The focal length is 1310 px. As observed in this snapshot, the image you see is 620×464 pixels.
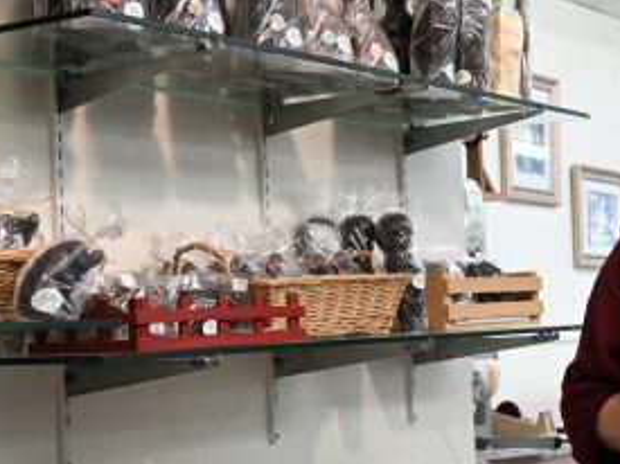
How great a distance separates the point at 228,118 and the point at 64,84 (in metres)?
0.36

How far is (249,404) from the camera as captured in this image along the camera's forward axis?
7.69ft

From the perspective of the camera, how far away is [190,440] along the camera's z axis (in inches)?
87.8

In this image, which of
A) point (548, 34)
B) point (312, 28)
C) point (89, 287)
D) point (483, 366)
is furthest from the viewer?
point (548, 34)

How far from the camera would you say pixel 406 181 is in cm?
275

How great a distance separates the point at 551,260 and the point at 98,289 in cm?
371

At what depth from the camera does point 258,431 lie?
236cm

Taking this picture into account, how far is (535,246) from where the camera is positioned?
522 cm

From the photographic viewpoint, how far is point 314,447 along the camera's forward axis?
8.10 ft

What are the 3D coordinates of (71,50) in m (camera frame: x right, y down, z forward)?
(-0.36, -0.27, 2.00)

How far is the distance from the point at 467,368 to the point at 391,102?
2.27ft

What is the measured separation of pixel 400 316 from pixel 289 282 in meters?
0.36

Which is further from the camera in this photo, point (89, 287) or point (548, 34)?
point (548, 34)

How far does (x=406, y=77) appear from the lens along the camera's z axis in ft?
7.55

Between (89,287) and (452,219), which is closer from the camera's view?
(89,287)

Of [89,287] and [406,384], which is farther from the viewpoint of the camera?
[406,384]

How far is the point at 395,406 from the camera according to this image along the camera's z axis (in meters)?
2.66

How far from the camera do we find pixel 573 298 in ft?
18.0

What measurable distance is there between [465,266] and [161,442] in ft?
2.31

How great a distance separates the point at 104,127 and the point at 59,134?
0.09m

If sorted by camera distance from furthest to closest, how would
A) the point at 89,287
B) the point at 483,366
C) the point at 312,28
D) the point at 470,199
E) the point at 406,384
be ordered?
the point at 483,366 → the point at 470,199 → the point at 406,384 → the point at 312,28 → the point at 89,287

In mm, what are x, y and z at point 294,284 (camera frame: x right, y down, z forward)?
(-24, 83, 2058)

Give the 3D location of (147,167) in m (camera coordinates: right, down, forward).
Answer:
(-0.27, -0.11, 2.21)
